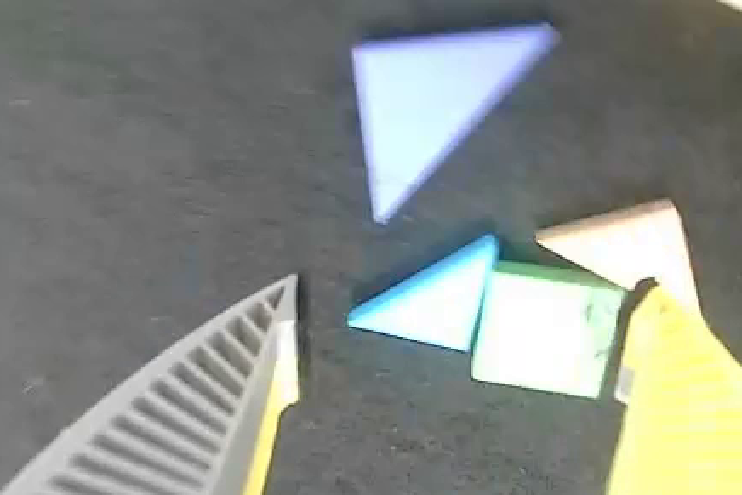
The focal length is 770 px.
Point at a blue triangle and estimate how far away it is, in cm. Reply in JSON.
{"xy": [429, 298], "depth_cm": 21.3}
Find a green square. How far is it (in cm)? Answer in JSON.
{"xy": [548, 330], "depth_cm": 20.6}
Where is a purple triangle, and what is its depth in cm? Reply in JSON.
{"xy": [431, 96], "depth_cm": 19.8}
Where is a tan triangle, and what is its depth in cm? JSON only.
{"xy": [627, 247], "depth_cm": 20.1}
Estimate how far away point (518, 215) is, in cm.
20.5
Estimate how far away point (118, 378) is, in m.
0.244
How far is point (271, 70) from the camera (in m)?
0.202
